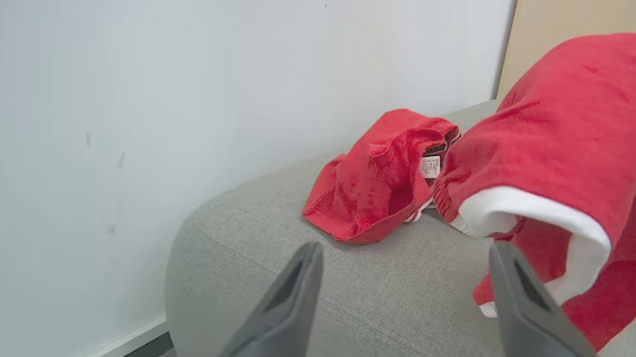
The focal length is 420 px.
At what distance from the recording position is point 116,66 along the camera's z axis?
58.2 centimetres

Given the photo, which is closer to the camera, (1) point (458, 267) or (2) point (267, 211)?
(1) point (458, 267)

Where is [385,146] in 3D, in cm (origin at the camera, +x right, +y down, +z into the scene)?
(7.0, -3.3, 43.0)

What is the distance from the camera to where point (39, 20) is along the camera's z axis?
51.0cm

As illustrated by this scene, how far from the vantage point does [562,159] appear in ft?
0.562

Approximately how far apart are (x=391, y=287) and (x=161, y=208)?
0.420 metres

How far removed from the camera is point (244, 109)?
748 millimetres

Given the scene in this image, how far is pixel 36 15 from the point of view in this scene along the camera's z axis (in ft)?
1.663

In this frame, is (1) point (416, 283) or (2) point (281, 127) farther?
(2) point (281, 127)

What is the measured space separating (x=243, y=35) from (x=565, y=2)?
1.134 m

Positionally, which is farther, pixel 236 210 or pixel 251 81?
pixel 251 81

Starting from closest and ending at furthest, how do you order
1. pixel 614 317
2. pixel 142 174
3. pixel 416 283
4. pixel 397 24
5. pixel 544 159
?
pixel 544 159 < pixel 614 317 < pixel 416 283 < pixel 142 174 < pixel 397 24

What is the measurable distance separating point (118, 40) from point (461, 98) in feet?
3.706

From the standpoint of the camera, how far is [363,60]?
3.083 feet

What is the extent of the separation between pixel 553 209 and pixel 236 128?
641mm

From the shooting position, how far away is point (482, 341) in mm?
341

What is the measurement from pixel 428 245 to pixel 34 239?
0.477 m

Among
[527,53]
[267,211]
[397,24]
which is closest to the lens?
[267,211]

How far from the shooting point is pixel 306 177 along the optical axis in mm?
588

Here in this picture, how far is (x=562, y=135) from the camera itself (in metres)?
0.180

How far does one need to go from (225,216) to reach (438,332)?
0.932 feet

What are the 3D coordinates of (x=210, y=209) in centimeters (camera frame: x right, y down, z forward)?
(-12.6, 3.8, 53.3)

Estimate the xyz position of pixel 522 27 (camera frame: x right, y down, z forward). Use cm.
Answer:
(69.6, -52.7, 139.3)
